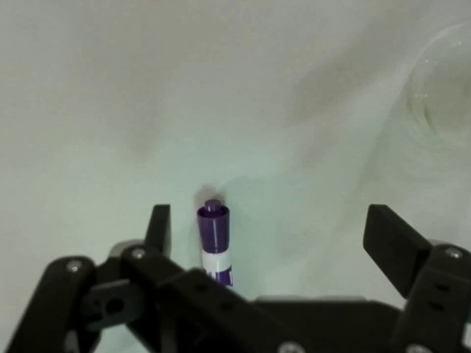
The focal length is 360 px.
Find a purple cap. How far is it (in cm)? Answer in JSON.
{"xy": [214, 233], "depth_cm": 19.9}
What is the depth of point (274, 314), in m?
0.088
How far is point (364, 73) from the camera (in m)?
0.194
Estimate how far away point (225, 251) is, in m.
0.207
